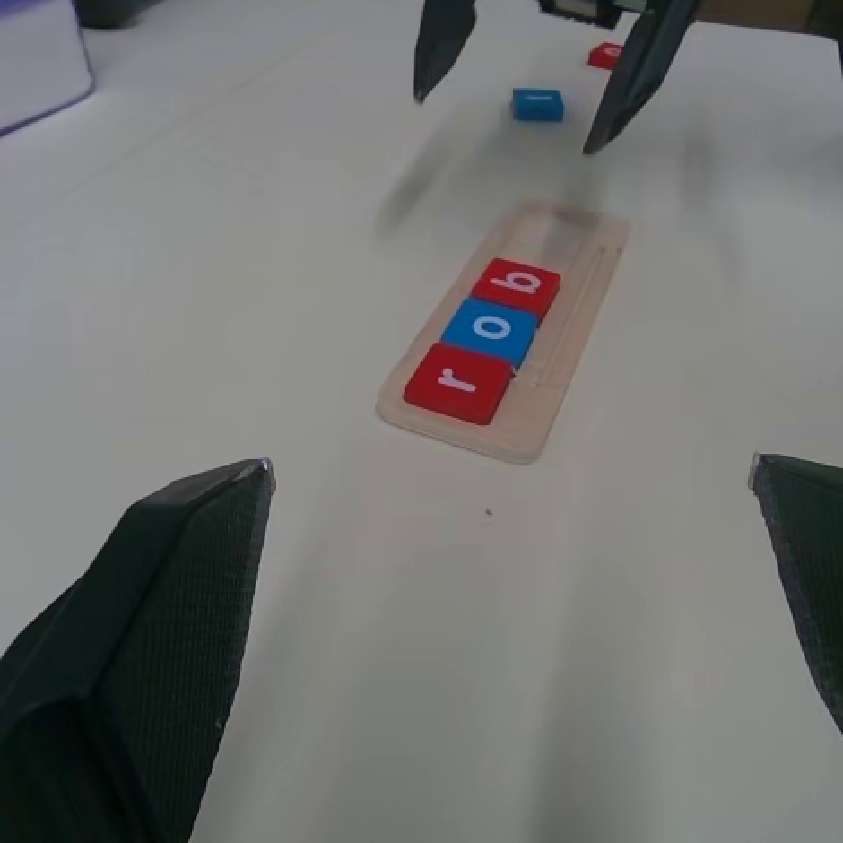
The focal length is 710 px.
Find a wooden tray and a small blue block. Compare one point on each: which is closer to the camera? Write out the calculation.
Wooden tray: pixel (576, 243), depth ~ 34.3 cm
Small blue block: pixel (540, 106), depth ~ 43.5 cm
Compare the depths: 34.3 < 43.5
Closer to the camera: wooden tray
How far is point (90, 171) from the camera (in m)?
0.38
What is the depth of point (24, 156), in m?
0.39
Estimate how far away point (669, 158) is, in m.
0.41
